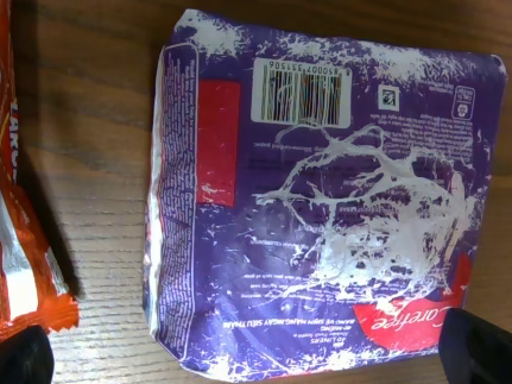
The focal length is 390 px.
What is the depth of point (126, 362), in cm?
17.9
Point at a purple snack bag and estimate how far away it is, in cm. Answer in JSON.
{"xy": [324, 134], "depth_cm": 12.0}
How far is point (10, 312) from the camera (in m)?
0.133
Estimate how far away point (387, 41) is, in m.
0.185
